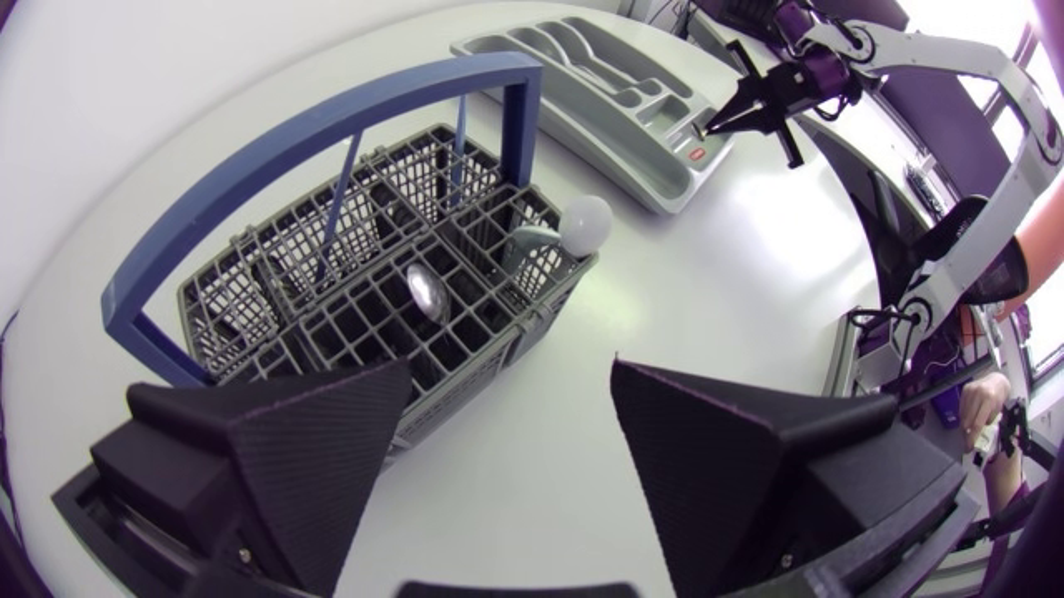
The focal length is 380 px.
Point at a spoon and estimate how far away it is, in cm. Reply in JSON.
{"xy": [426, 288], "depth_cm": 16.4}
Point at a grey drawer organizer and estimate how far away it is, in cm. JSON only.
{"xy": [619, 108], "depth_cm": 41.8}
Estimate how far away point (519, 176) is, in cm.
21.8
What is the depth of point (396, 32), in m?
0.548
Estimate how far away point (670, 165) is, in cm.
41.0
